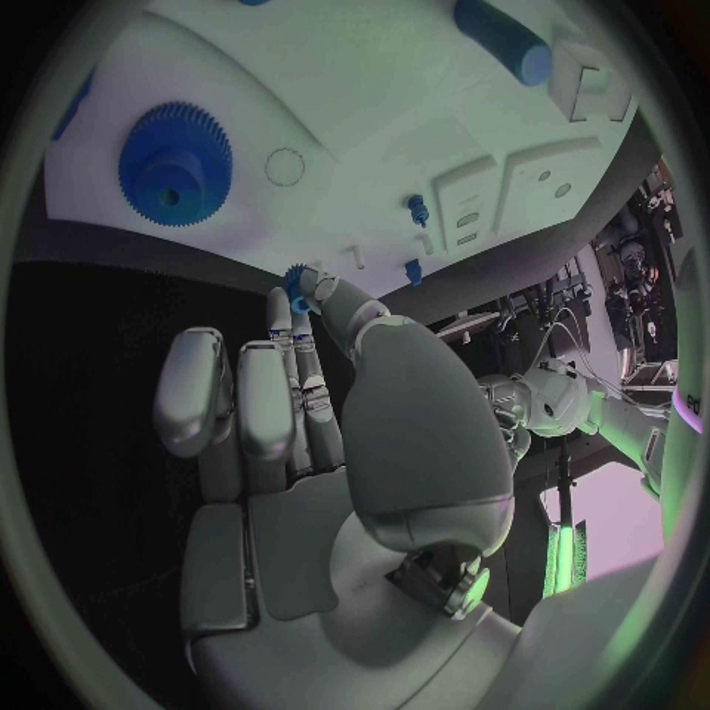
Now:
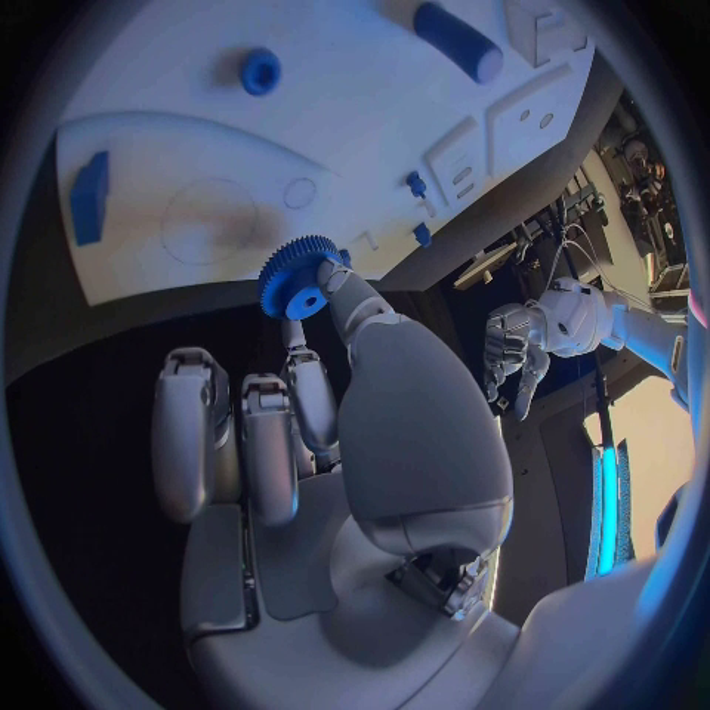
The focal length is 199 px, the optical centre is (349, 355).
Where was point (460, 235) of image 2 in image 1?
[451, 287]
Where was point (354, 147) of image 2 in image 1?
[357, 132]
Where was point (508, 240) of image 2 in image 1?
[492, 308]
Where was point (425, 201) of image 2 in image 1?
[423, 234]
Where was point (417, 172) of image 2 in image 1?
[422, 196]
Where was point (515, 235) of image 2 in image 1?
[499, 305]
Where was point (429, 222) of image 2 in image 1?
[423, 261]
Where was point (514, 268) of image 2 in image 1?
[492, 336]
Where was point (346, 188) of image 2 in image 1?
[340, 184]
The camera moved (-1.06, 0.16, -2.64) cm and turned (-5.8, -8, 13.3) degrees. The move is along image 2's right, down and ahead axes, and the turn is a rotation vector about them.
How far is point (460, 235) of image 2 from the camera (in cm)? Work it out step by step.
Same point in image 1: (451, 287)
Lens distortion: too large to triangulate
Estimated depth ≈ 34.6 cm
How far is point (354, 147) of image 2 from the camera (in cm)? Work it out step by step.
Same point in image 1: (357, 132)
Lens distortion: too large to triangulate
Estimated depth ≈ 9.3 cm
